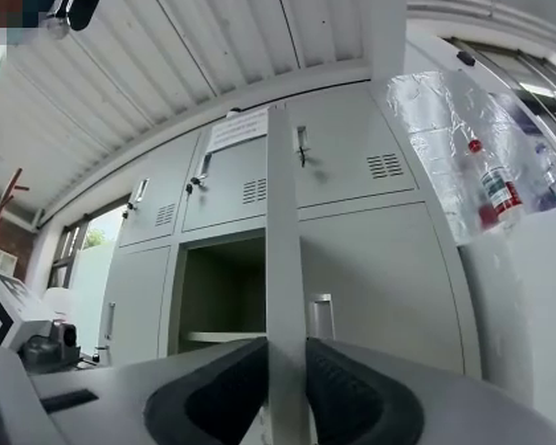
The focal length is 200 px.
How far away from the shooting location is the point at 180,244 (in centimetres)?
47.2

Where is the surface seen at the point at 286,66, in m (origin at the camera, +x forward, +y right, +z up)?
(1.391, 0.058, 1.241)

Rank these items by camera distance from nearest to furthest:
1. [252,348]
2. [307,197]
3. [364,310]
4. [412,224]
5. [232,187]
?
1. [252,348]
2. [364,310]
3. [412,224]
4. [307,197]
5. [232,187]

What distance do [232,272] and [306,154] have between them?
0.496 meters

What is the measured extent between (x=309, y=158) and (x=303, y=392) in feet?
1.490

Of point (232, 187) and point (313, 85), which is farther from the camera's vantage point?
point (313, 85)

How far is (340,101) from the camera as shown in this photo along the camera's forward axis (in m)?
0.537

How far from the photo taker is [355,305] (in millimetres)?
290

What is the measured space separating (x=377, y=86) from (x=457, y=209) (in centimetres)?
46.6

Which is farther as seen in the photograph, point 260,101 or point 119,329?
point 260,101

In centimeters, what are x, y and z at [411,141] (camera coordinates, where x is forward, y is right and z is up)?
(40.5, 31.1, 19.8)

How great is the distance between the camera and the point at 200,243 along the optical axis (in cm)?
46.4

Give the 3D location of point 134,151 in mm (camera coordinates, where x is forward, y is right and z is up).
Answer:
(1753, -1449, 738)

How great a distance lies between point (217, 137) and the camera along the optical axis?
634mm

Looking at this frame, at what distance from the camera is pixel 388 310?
0.269 metres

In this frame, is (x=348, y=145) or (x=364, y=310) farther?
(x=348, y=145)

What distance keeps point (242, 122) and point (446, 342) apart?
0.757 m

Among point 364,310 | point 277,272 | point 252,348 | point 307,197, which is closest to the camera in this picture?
point 252,348

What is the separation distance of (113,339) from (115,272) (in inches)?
8.00

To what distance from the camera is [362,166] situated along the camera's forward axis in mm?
409

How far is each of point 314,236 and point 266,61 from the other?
1.625 m

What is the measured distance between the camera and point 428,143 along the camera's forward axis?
39.3 centimetres

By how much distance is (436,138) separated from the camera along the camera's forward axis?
1.302ft
